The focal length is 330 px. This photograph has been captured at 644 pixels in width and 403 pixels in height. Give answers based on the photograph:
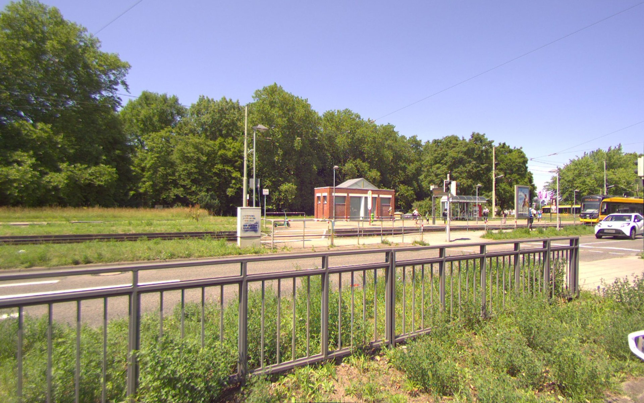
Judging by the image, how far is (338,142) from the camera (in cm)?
6842

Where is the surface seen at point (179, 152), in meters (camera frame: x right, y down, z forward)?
(-20.99, -7.16, 47.75)

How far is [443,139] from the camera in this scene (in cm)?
6640

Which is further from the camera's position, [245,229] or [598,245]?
[598,245]

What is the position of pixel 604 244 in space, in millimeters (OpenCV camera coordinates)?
(12211, 1685, 14416)

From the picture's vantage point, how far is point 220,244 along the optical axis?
11.2 metres

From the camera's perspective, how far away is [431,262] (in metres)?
9.21

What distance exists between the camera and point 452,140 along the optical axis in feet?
212

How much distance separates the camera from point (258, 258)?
402 inches

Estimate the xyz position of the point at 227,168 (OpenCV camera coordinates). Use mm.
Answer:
(-15065, -5281, 51161)

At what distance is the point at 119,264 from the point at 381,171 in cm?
7230

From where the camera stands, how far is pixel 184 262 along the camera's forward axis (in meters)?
9.39

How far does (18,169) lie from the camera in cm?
3112

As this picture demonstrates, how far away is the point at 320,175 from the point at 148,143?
106ft

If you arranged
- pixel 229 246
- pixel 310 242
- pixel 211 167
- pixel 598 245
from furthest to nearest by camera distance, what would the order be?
1. pixel 211 167
2. pixel 598 245
3. pixel 310 242
4. pixel 229 246

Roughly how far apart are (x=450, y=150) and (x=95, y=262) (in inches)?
2389

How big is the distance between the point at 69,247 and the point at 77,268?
1.36m

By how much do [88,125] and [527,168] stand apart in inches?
3192

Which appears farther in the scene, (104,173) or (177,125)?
(177,125)

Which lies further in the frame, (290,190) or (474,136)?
(474,136)

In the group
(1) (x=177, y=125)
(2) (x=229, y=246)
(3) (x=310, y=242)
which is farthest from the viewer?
(1) (x=177, y=125)

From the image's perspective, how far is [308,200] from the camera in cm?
6212

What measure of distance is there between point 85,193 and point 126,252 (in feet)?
114
